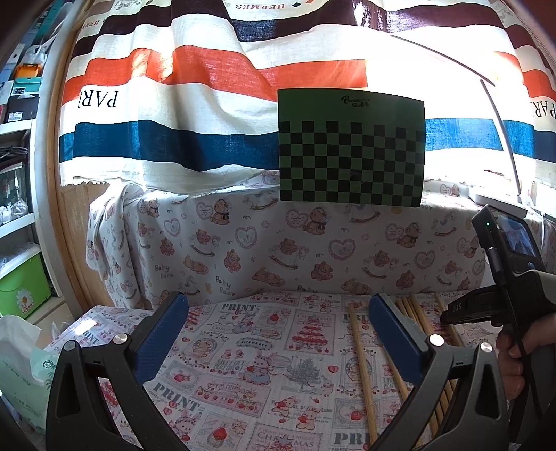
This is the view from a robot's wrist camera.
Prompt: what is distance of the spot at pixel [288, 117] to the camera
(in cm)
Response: It's about 21.0 centimetres away.

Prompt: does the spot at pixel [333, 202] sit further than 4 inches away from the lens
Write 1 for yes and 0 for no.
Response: 1

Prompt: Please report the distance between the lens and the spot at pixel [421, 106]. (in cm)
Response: Maybe 17.0 centimetres.

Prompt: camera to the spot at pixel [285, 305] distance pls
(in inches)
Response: Maybe 11.0 inches.

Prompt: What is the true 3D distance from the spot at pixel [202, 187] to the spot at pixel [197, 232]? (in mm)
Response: Roughly 68 millimetres.

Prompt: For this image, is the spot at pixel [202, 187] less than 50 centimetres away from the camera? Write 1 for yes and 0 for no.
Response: 1

